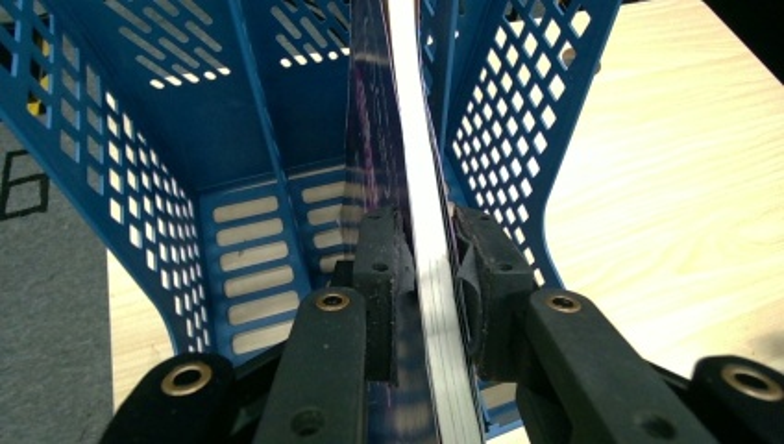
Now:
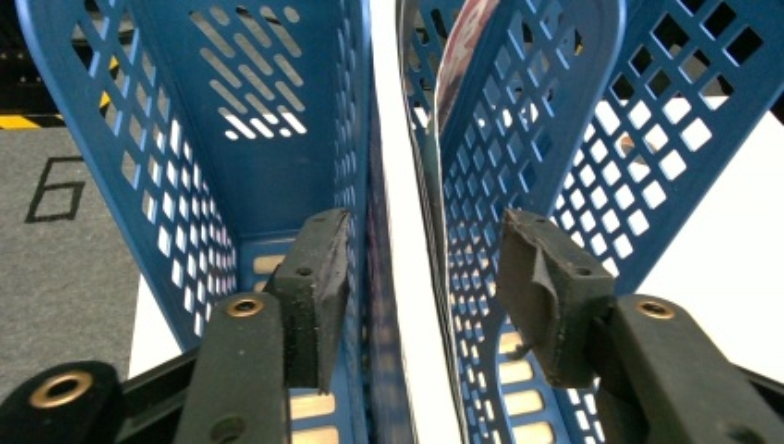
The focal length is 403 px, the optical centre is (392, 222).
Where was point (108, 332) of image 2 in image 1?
[103, 313]
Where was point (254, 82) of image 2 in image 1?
[163, 25]
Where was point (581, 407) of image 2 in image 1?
hidden
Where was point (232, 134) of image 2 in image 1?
[157, 82]
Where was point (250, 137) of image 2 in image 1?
[176, 84]
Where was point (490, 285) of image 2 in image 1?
hidden
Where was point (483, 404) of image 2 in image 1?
hidden
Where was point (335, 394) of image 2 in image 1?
hidden
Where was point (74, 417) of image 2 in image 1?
on the gripper
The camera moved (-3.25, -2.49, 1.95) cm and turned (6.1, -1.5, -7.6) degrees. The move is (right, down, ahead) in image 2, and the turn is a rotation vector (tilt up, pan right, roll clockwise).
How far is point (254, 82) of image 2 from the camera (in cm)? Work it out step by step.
In image 1: (163, 25)
Lens distortion: small
Corrected for the turn = (163, 25) rotated by (-6.1, 1.5, 7.6) degrees = (211, 52)
Disparity in x = 211 - 254 = -43 px
Pixels from centre = 211 - 392 = -181 px
Depth = (focal length * move right - pixels from centre * move ahead) / disparity = (403 * (-3.25) - (-181) * 1.95) / (-43) = (-1309.75 - (-352.95)) / (-43) = -956.8 / (-43) = 22.3 cm
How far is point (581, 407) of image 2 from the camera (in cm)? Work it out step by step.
In image 1: hidden, so can't triangulate
Depth ≈ 29.6 cm
